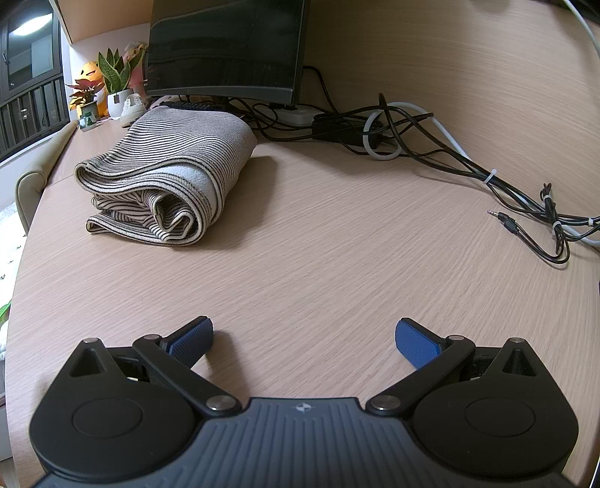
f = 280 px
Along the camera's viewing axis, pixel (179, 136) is 24.5 cm out.
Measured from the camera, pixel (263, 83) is 25.2 cm away.
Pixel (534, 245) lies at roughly 20.7 cm from the camera.
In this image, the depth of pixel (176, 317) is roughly 16.0 cm.
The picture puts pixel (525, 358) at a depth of 6.6 cm.
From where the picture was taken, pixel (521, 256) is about 20.3 cm away.
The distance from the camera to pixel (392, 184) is 29.6 cm.
